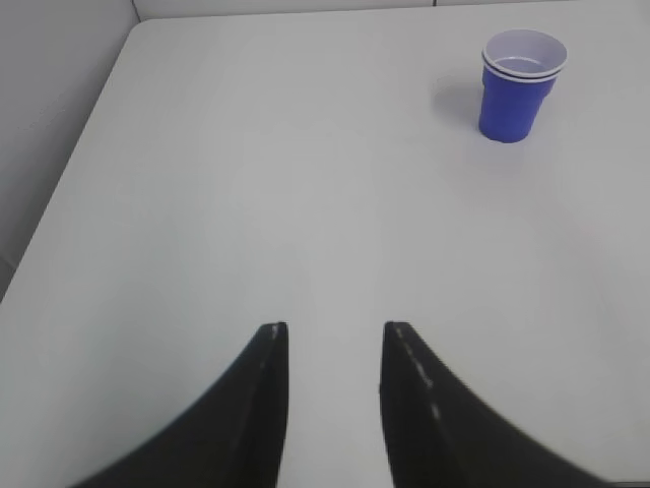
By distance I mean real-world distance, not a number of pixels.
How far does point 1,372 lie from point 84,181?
7.67 inches

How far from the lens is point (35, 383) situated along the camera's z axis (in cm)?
36.6

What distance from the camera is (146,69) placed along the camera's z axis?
1.996 feet

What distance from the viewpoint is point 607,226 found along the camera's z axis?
1.404 feet

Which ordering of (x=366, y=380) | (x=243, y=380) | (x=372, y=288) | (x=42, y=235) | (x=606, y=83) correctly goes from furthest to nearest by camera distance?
1. (x=606, y=83)
2. (x=42, y=235)
3. (x=372, y=288)
4. (x=366, y=380)
5. (x=243, y=380)

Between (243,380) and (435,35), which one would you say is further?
(435,35)

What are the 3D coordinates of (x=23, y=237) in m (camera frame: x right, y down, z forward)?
(-0.296, 0.010, 0.496)

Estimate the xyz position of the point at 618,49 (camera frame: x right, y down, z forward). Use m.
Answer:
(0.338, -0.206, 0.582)

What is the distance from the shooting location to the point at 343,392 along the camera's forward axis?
0.350 meters

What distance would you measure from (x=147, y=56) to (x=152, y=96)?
0.083 meters

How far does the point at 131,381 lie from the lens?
36.3cm

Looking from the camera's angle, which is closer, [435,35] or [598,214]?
[598,214]

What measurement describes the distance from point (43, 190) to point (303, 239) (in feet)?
0.950

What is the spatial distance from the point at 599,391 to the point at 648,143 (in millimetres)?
271

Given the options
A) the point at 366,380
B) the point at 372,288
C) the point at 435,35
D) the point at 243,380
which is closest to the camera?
the point at 243,380

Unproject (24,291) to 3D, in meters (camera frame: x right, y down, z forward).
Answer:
(-0.248, 0.053, 0.417)

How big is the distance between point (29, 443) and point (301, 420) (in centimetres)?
18.4

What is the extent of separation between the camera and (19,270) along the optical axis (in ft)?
1.412

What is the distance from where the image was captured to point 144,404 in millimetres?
352

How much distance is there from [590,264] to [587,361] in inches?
3.38

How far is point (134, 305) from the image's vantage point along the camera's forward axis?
0.403 meters

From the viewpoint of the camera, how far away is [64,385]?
364 mm

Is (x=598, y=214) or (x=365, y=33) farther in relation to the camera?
(x=365, y=33)
